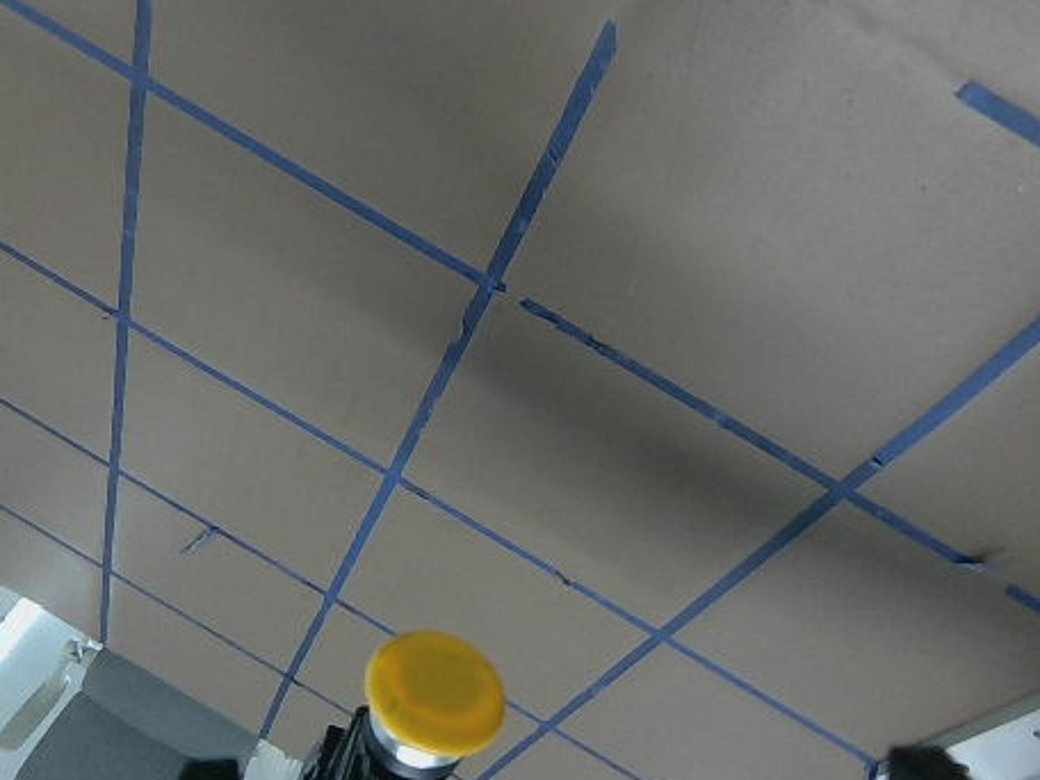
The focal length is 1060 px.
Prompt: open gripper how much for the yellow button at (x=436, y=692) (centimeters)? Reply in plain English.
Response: Measured across, the yellow button at (x=436, y=692) comes to 5 cm.

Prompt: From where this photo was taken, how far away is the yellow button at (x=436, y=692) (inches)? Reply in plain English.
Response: The yellow button at (x=436, y=692) has a depth from the camera of 15 in.

